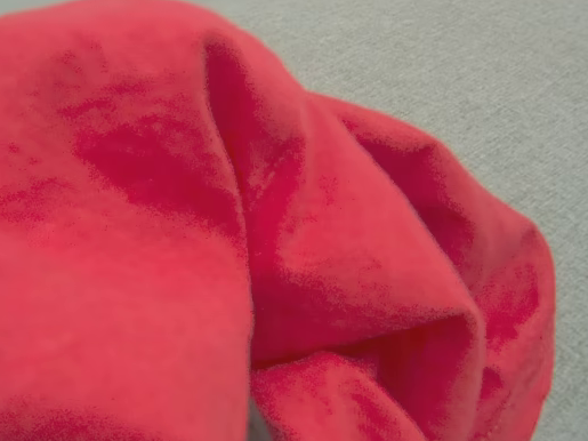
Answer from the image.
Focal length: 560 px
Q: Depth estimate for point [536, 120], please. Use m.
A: ~0.298 m
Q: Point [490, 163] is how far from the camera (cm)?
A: ~26.6 cm
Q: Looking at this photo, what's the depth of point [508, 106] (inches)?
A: ~12.0 in
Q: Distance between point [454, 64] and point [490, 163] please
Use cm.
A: ~9.2 cm
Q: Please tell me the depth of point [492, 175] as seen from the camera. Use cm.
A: ~26.0 cm
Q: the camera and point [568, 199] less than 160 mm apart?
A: no
